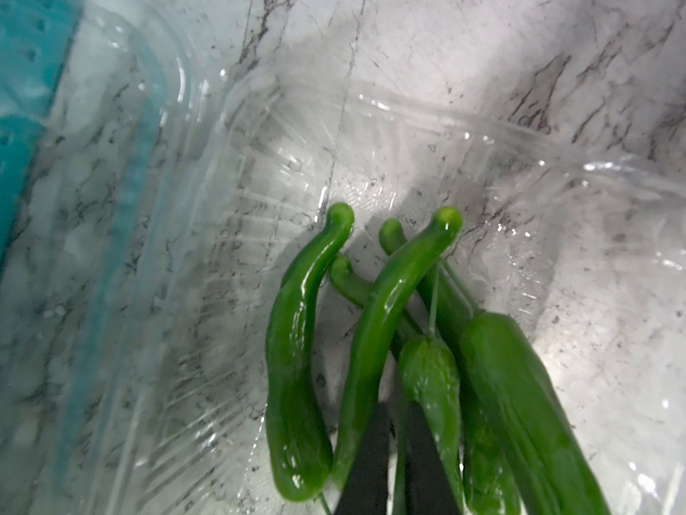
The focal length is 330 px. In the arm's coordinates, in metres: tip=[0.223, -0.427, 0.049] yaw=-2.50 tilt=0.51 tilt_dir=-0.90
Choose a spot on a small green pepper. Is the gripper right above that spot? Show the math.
Small green pepper: pixel (506, 371)
Where the gripper would land: (387, 416)
Error right in the image ≈ 0.031 m
Error up in the image ≈ 0.015 m
Image right, in the arm's axes = (cos(yaw), sin(yaw)) = (cos(-2.50), sin(-2.50)) = (-0.801, -0.598)
Image up, in the arm's axes = (-sin(yaw), cos(yaw)) = (0.598, -0.801)
Move = error right * image right + error up * image up = 0.031 * (-0.801, -0.598) + 0.015 * (0.598, -0.801) = (-0.016, -0.031) m
Target = tip + move = (0.223, -0.427) + (-0.016, -0.031) = (0.207, -0.458) m
Length of the move = sqrt((-0.016)^2 + (-0.031)^2) = 0.035 m
Lined up (within 0.02 m)? 0.035 >= 0.02, so no
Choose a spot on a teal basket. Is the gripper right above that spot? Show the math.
Teal basket: pixel (15, 39)
Where the gripper would land: (387, 416)
Error right in the image ≈ -0.144 m
Error up in the image ≈ 0.121 m
Image right, in the arm's axes = (cos(yaw), sin(yaw)) = (cos(-2.50), sin(-2.50)) = (-0.801, -0.598)
Image up, in the arm's axes = (-sin(yaw), cos(yaw)) = (0.598, -0.801)
Move = error right * image right + error up * image up = -0.144 * (-0.801, -0.598) + 0.121 * (0.598, -0.801) = (0.188, -0.011) m
Target = tip + move = (0.223, -0.427) + (0.188, -0.011) = (0.411, -0.438) m
Length of the move = sqrt(0.188^2 + (-0.011)^2) = 0.188 m
Lined up (within 0.02 m)? 0.188 >= 0.02, so no
